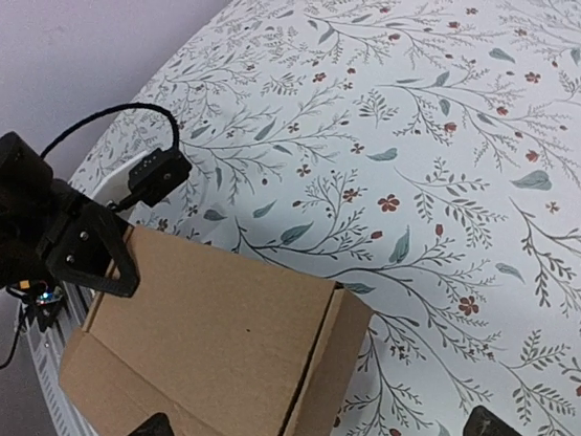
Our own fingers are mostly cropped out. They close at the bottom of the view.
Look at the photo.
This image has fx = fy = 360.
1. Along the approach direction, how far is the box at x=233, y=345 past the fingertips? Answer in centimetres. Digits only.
7.4
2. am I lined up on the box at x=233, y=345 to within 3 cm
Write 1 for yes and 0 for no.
0
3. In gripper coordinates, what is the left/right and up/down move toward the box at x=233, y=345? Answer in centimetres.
left by 4.1 and down by 2.9
